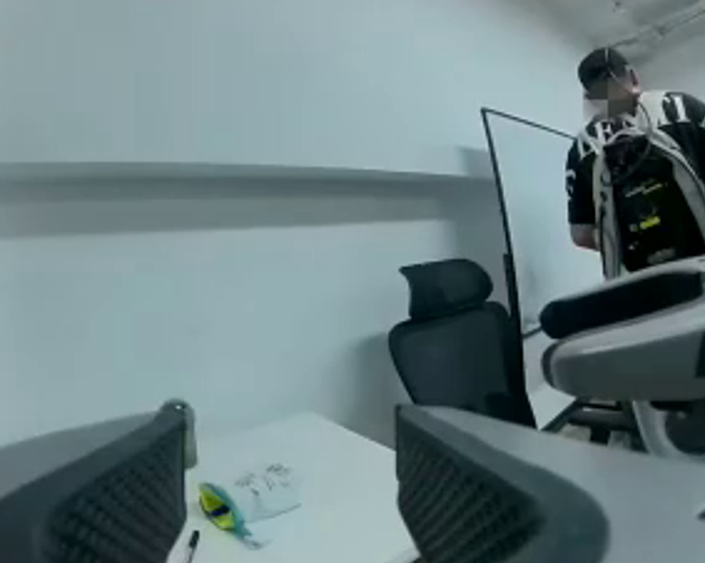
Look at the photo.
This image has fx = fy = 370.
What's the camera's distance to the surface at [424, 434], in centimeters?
around 8.9 centimeters

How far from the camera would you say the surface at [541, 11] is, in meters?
around 2.458 meters

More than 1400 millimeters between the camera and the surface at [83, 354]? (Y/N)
N

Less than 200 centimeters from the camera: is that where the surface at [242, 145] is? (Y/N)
Y

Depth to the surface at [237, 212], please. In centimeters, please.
around 107.9 centimeters

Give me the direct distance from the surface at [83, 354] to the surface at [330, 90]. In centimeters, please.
around 107.6 centimeters

